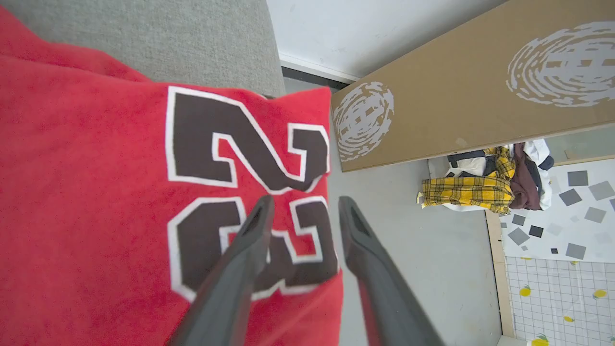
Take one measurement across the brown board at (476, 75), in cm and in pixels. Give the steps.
Real size ≈ 25.0 cm
Edges: (467, 22), (489, 146)
Apparent size = √((489 − 467)² + (146 − 22)²) = 126 px
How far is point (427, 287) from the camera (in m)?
0.92
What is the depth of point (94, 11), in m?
0.11
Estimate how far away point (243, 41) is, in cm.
16.9
